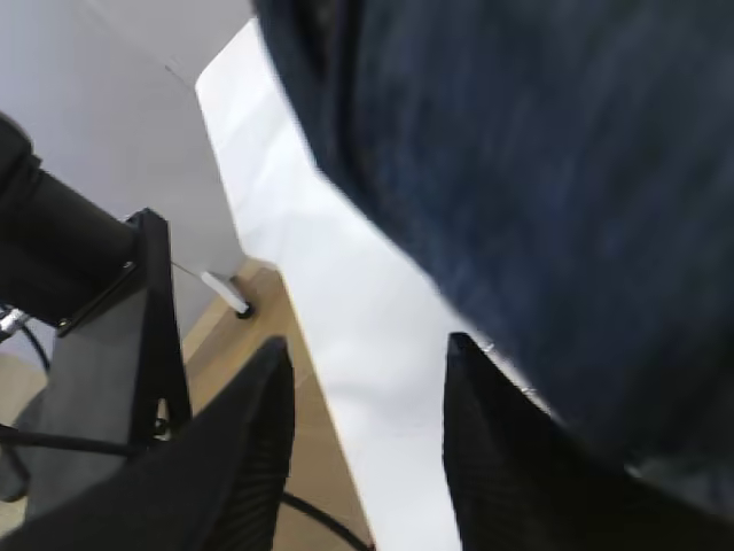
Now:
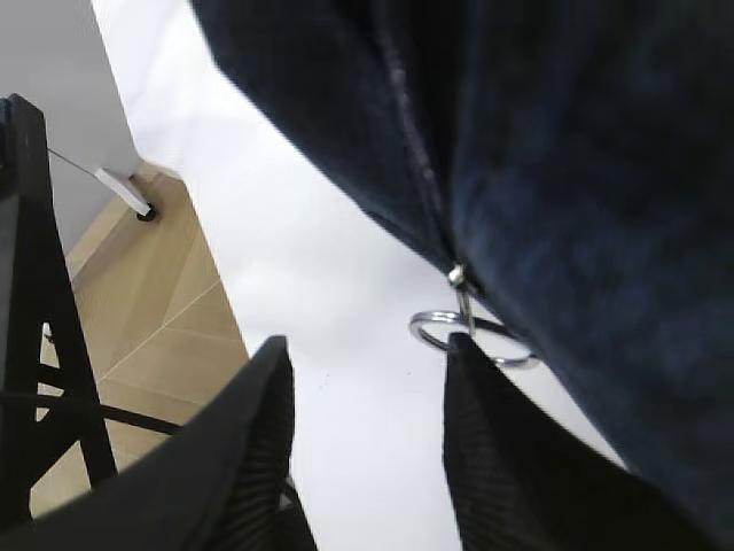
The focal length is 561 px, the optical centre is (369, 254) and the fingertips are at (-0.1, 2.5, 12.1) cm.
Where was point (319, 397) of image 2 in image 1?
[384, 449]
